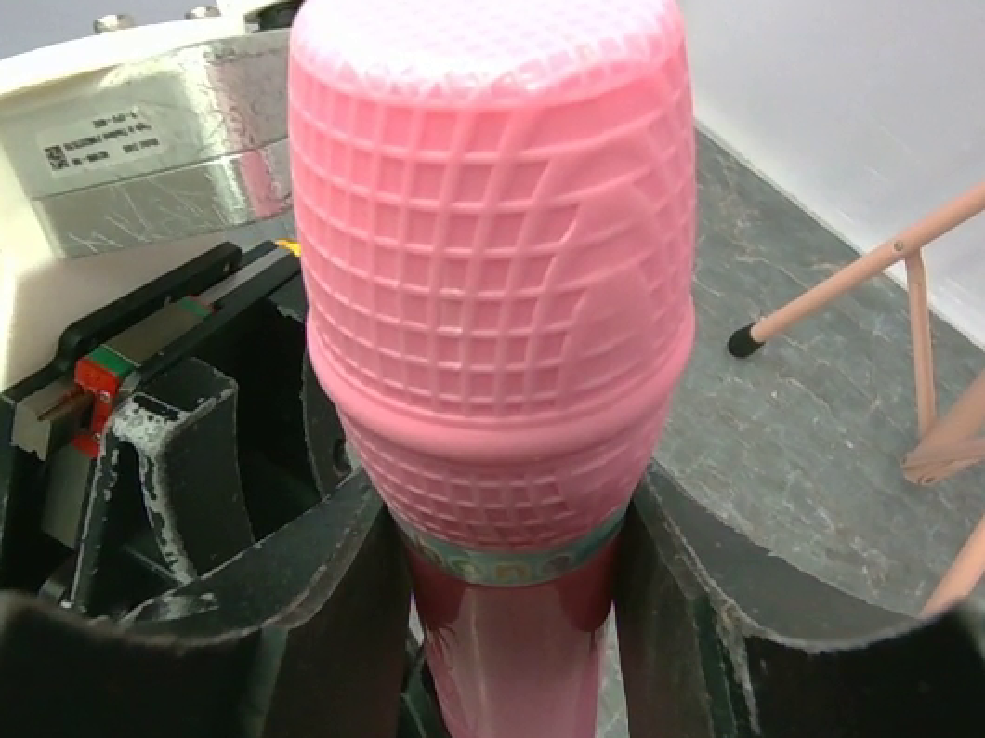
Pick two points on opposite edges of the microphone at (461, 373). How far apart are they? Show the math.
Real span ~ 3.2 cm
Edge pixels: (318, 373), (681, 373)
Span in pixels = 681 - 318 = 363 px
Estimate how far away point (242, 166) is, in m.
0.113
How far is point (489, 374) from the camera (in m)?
0.063
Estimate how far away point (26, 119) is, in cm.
11.1
